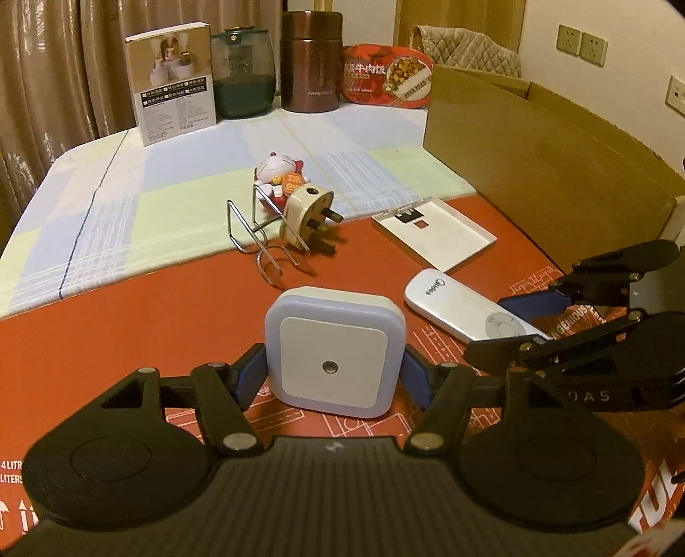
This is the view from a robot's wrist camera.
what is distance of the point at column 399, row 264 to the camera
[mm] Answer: 255
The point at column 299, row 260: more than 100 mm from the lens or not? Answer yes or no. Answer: yes
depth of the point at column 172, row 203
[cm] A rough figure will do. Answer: 30
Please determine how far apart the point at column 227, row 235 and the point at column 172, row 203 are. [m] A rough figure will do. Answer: 0.09
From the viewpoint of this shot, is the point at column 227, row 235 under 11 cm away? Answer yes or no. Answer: no
